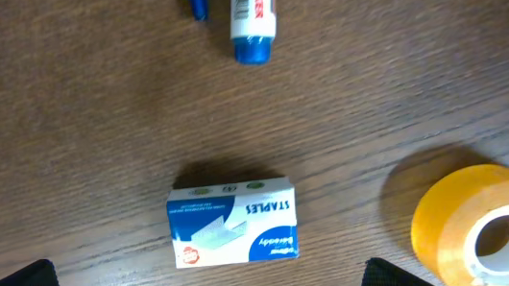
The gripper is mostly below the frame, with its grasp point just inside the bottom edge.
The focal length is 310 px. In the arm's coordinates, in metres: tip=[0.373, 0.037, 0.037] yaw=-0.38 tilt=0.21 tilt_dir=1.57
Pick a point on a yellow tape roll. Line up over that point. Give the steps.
Yellow tape roll: at (472, 198)
Spot straight below the gripper: (217, 227)
Gap right in the image ≈ 0.097 m
Gap up in the image ≈ 0.016 m
Image right, in the arm's axes = (cos(yaw), sin(yaw)) = (cos(-0.38), sin(-0.38)) = (0.929, -0.371)
Image up, in the arm's axes = (-sin(yaw), cos(yaw)) = (0.371, 0.929)
Move = gap right · image right + gap up · image up = 0.097 · (0.929, -0.371) + 0.016 · (0.371, 0.929) = (0.096, -0.021) m
New position = tip + move = (0.373, 0.037) + (0.096, -0.021) = (0.469, 0.016) m
Distance to move = √(0.096² + (-0.021)²) = 0.098 m
Lined up to begin with (within 0.02 m)? 0.098 ≥ 0.02, so no
